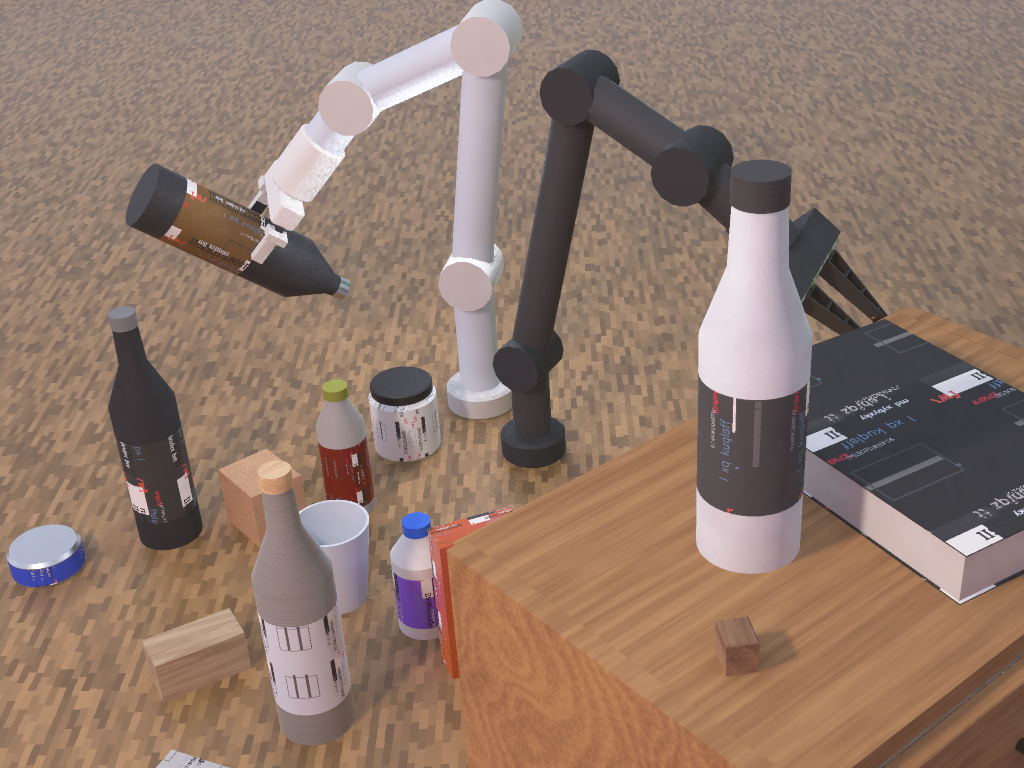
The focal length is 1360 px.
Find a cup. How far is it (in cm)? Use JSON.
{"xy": [344, 555], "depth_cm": 145.8}
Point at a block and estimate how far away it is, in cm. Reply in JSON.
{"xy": [196, 654], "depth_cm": 139.6}
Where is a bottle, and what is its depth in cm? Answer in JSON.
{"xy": [414, 579], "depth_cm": 142.1}
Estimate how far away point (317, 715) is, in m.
1.318
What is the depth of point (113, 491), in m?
1.745
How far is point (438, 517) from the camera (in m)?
1.655
